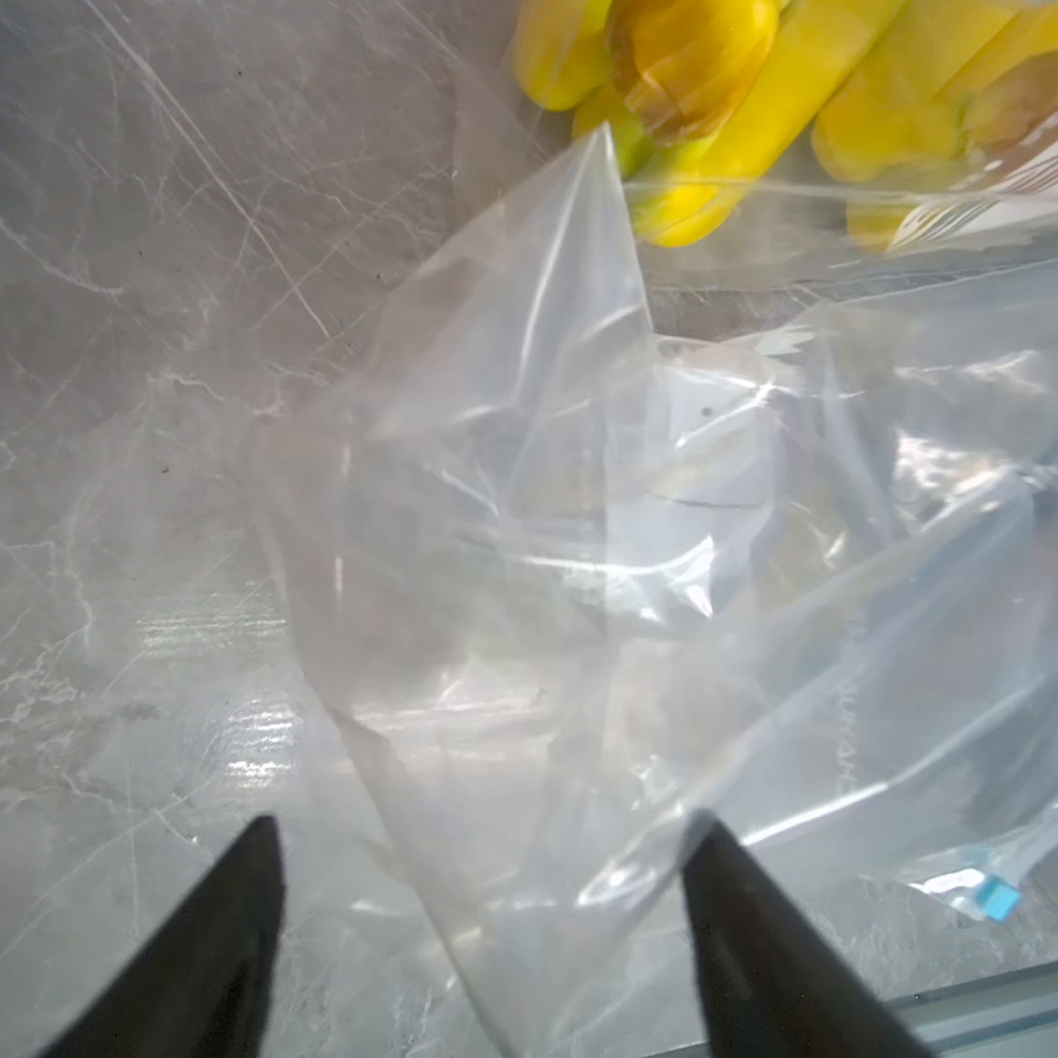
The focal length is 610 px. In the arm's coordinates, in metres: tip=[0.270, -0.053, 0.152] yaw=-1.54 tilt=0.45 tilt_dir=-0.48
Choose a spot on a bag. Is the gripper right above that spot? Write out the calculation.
Bag: pixel (850, 116)
Spot straight below the gripper: (403, 612)
Offset right in the image ≈ 0.147 m
Offset up in the image ≈ 0.162 m
Image right, in the arm's axes = (cos(yaw), sin(yaw)) = (cos(-1.54), sin(-1.54)) = (0.031, -1.000)
Image up, in the arm's axes = (-sin(yaw), cos(yaw)) = (1.000, 0.031)
Move = offset right × image right + offset up × image up = 0.147 × (0.031, -1.000) + 0.162 × (1.000, 0.031) = (0.167, -0.142) m
Goal = tip + move = (0.270, -0.053) + (0.167, -0.142) = (0.437, -0.195) m
Distance to move = √(0.167² + (-0.142)²) = 0.219 m
Lined up (within 0.02 m)? 0.219 ≥ 0.02, so no
